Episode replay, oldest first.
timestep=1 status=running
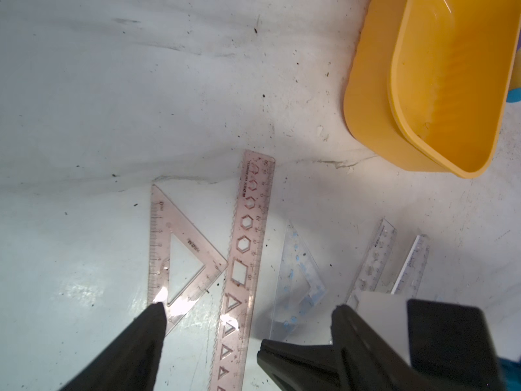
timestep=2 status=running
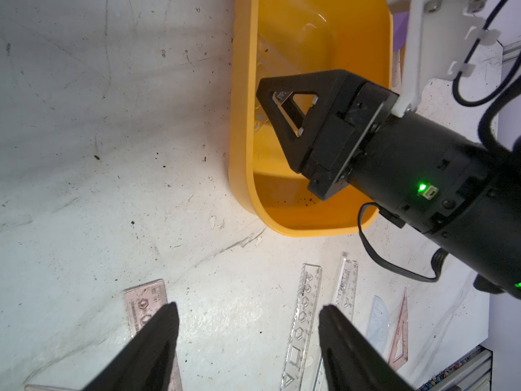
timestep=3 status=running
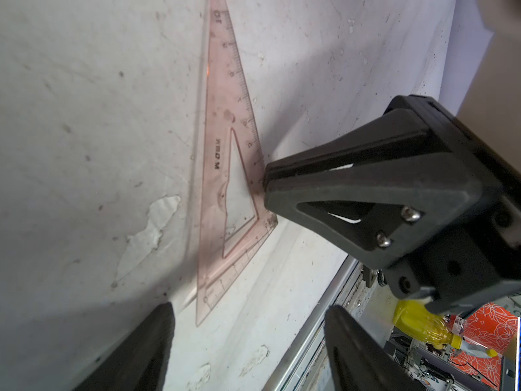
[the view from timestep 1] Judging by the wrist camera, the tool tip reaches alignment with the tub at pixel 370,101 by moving up.
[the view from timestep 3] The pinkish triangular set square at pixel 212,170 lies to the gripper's left.
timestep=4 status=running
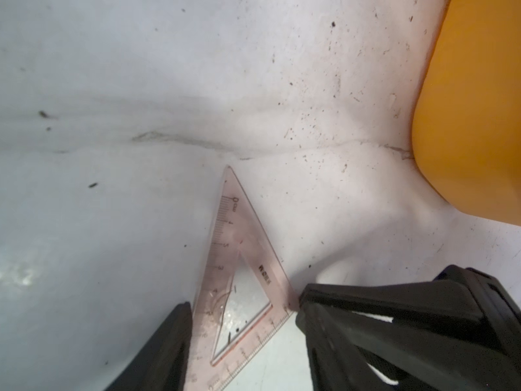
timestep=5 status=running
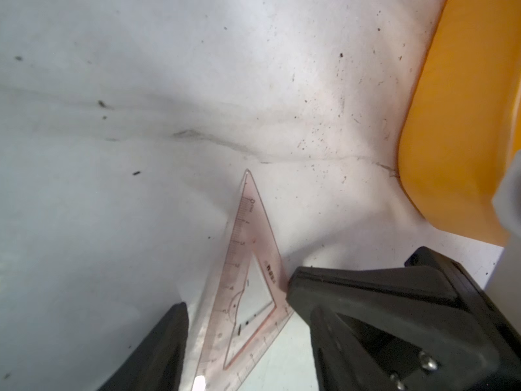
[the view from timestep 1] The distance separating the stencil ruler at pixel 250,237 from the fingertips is 4 inches.
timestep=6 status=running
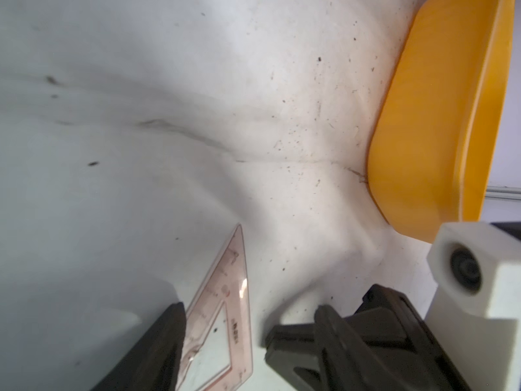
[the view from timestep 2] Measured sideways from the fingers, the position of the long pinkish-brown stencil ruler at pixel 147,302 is 3 inches to the left.
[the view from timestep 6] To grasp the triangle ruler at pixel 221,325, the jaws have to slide left.
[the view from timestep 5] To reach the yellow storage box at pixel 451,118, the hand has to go right.
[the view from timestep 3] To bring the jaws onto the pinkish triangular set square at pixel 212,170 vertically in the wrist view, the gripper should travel 2 inches up.
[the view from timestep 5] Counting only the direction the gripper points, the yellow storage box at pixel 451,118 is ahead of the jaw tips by 4 inches.
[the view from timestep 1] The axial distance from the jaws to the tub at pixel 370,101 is 6 inches.
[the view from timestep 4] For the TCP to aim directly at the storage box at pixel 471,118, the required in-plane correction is 5 inches to the right and 3 inches up.
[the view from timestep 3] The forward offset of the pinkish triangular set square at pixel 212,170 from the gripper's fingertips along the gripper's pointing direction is 1 inch.
